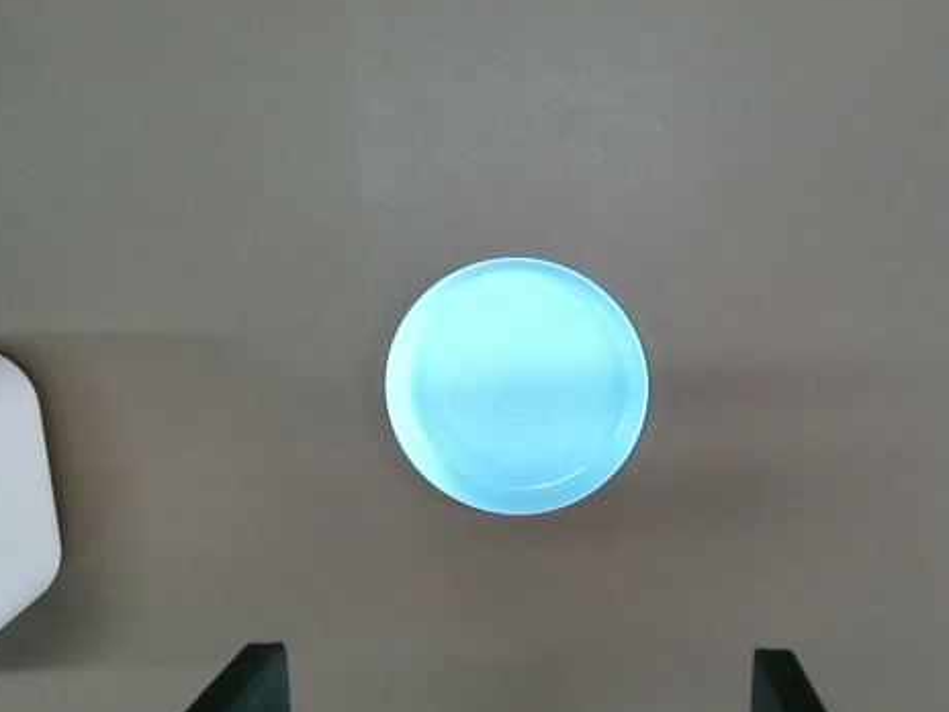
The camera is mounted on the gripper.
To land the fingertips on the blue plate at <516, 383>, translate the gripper 31 mm left, 9 mm up and 413 mm forward.
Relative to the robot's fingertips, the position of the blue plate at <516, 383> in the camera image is higher.
